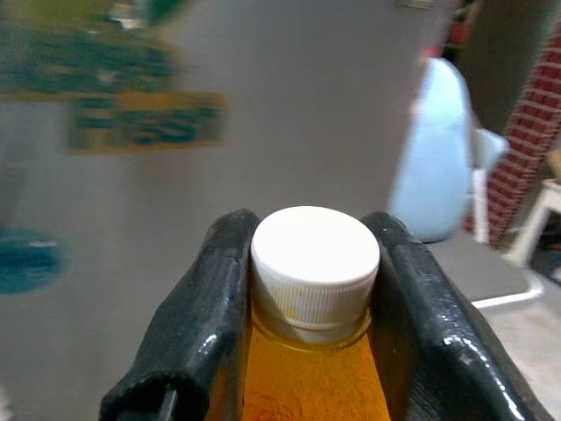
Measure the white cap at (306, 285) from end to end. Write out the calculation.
Real size ≈ 3.2 cm
Edge pixels: (293, 339), (326, 208)
Size in the image = √((326 − 293)² + (339 − 208)²) = 135 px
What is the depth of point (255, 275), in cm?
7.3
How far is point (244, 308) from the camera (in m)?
0.07
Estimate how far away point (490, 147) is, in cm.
106.1
